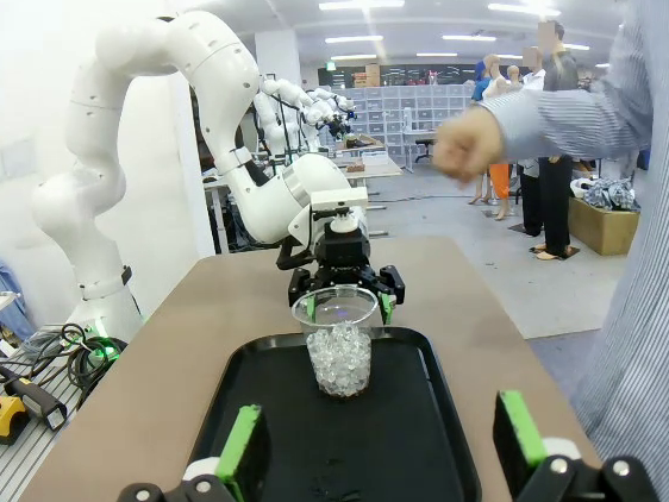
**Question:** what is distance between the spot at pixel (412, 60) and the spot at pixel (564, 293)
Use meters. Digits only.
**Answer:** 4.244

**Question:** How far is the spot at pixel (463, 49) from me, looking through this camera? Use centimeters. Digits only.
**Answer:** 555.9

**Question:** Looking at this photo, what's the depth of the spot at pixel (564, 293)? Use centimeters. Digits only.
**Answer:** 261.4

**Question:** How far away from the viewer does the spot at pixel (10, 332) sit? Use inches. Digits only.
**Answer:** 75.8

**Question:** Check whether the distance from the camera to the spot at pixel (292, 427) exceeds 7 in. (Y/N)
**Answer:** Y

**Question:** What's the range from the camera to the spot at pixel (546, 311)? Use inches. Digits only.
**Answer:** 95.2

